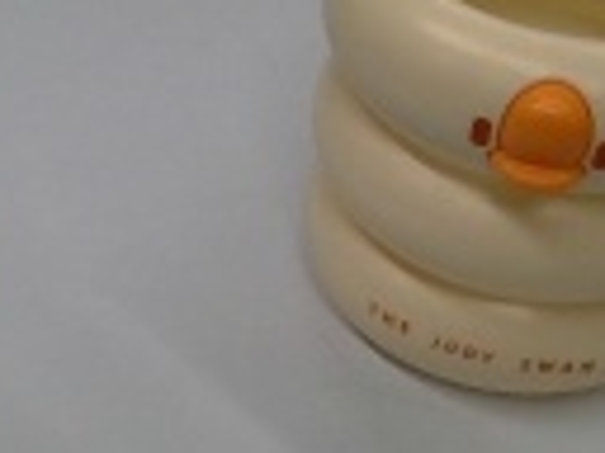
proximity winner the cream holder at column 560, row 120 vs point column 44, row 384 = the cream holder at column 560, row 120
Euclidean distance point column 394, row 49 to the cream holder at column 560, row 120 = 1.4 inches
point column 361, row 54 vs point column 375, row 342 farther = point column 375, row 342
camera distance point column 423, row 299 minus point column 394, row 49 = 1.3 inches
